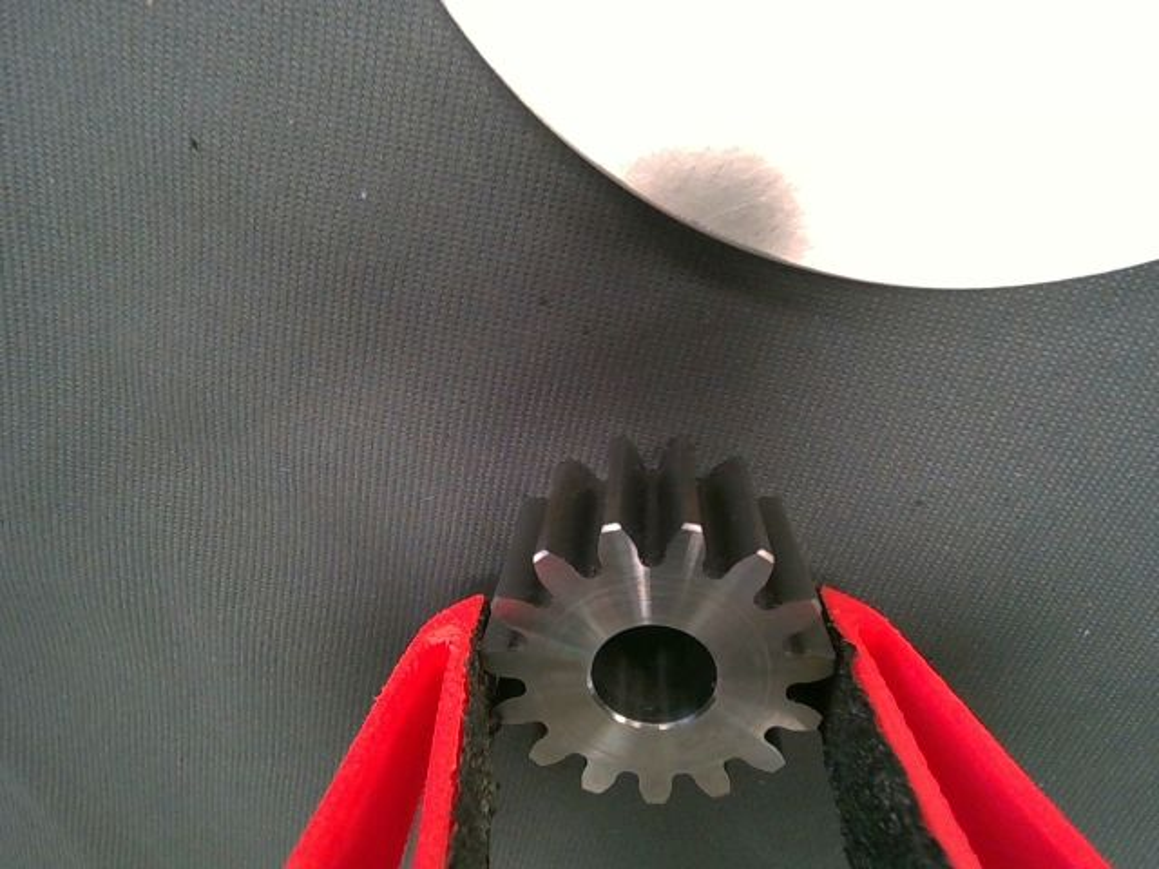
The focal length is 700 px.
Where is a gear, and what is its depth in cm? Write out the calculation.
Location: (658, 661)
Endpoints: (501, 584), (832, 663)
Size in the image = √((832 - 501)² + (663 - 584)²) = 340 px
Actual size ≈ 4.0 cm
Distance = focal length · actual size / size in the image = 700 · 4.0 / 340 = 8.2 cm
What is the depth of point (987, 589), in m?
0.10
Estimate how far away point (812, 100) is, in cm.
7.1
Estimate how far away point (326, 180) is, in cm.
8.7
